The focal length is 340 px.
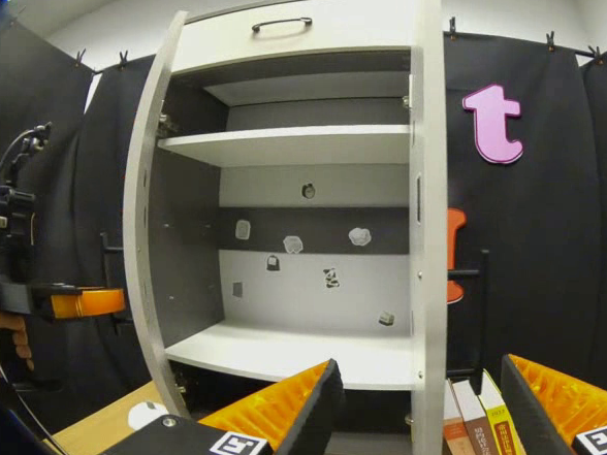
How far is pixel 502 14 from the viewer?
3.394 ft

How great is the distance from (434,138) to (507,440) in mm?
558

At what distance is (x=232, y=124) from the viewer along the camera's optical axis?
2.499 ft

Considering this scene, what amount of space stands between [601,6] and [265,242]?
189.8 centimetres

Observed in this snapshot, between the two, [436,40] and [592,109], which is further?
[592,109]

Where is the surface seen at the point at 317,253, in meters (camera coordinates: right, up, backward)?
(0.030, -0.065, -0.741)

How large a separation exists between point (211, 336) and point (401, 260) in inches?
18.47

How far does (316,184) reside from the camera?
2.419ft

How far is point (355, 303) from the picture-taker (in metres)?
0.72

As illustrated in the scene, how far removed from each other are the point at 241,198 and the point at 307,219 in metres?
0.17

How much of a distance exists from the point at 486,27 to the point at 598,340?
152.6 centimetres

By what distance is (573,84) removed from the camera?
66.3cm

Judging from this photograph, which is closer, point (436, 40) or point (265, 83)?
point (436, 40)

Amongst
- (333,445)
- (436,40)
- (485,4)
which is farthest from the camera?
(485,4)

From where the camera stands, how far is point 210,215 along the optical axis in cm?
76.4

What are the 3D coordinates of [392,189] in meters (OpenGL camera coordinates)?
(0.193, 0.095, -0.694)

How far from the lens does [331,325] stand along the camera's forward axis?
73.7 cm

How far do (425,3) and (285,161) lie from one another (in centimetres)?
51.4

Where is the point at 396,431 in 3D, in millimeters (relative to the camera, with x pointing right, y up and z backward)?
(153, -503, -566)

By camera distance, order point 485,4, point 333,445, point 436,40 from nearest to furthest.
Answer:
point 436,40 → point 333,445 → point 485,4

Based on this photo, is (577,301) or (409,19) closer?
(409,19)

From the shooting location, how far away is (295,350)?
0.62 meters

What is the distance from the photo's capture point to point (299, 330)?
0.73 m
